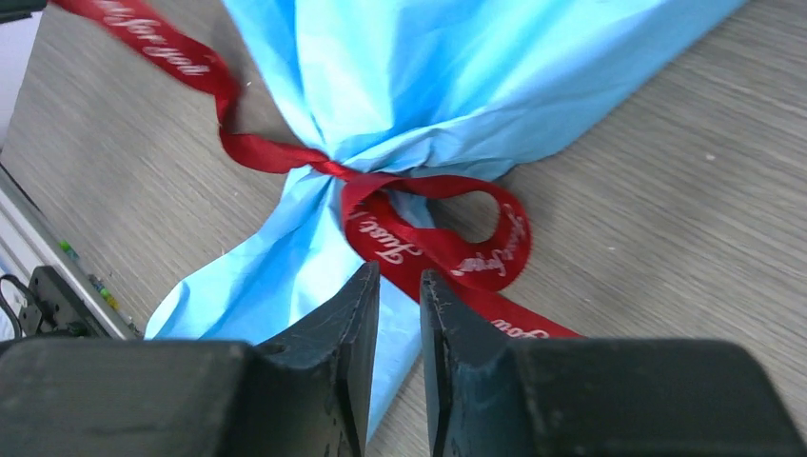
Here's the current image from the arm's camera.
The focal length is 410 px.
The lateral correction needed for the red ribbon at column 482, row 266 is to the right.
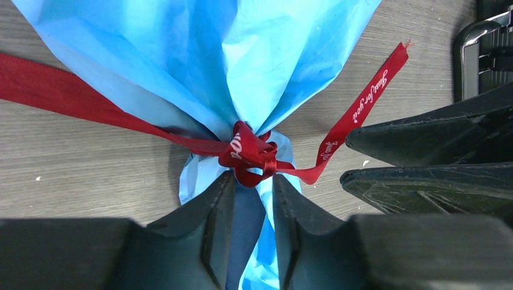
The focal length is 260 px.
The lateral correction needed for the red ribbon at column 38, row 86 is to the left.
